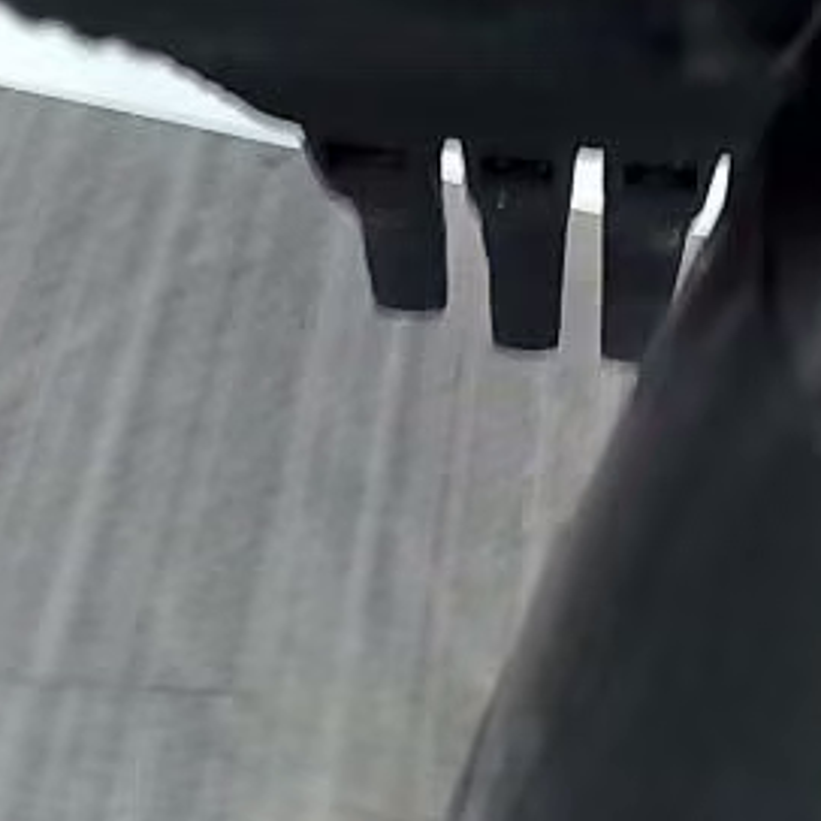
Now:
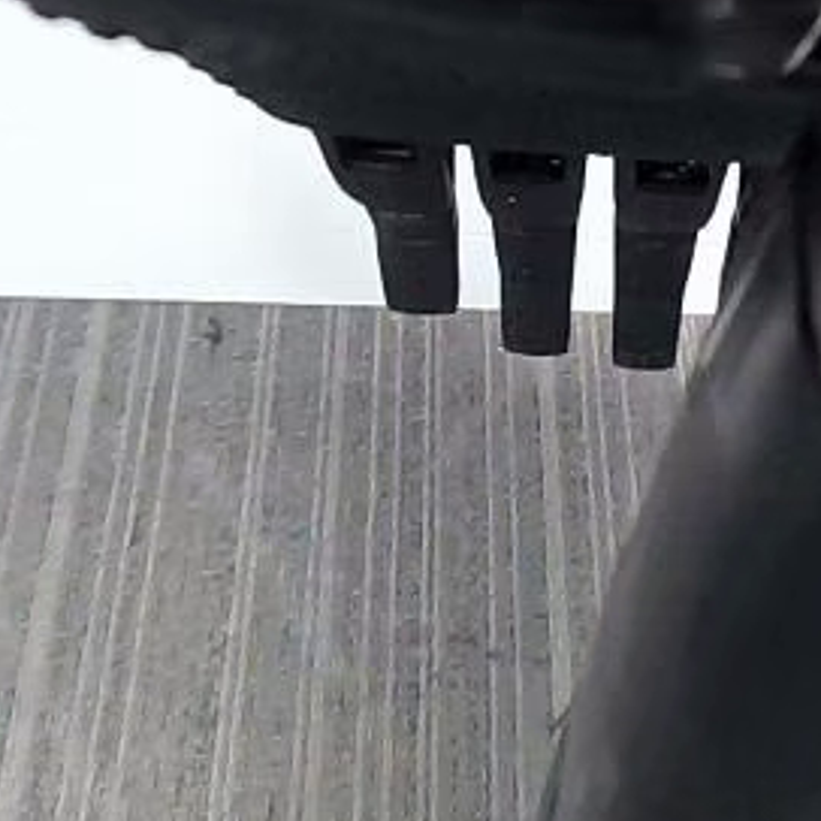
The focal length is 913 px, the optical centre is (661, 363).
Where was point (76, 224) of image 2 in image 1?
hidden
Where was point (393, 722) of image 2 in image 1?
hidden
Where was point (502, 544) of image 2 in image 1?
hidden
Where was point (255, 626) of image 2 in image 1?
[554, 463]
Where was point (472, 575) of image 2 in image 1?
hidden
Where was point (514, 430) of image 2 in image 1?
hidden
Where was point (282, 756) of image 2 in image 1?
hidden
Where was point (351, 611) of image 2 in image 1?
hidden
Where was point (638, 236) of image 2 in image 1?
on the gripper
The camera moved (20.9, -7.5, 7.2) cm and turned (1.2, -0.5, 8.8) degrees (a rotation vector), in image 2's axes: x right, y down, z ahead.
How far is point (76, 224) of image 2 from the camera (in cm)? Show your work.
Same point in image 1: hidden, so can't triangulate
Estimated depth ~ 61.1 cm
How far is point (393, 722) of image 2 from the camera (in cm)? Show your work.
Same point in image 1: hidden, so can't triangulate
Estimated depth ~ 59.6 cm
